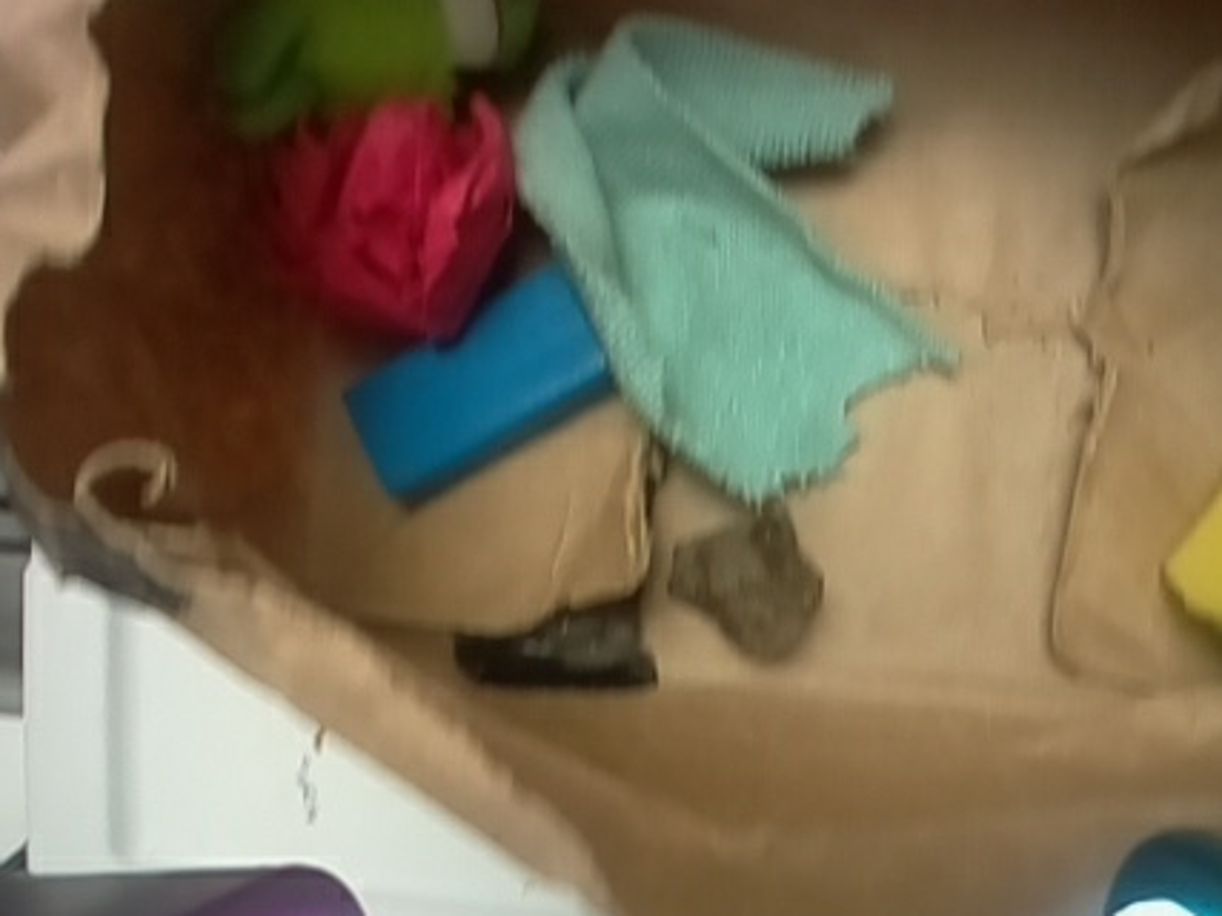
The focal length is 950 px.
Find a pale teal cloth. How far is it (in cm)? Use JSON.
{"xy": [742, 336], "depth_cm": 23.1}
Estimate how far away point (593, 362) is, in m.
0.221
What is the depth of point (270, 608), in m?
0.103
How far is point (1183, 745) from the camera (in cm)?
21.7
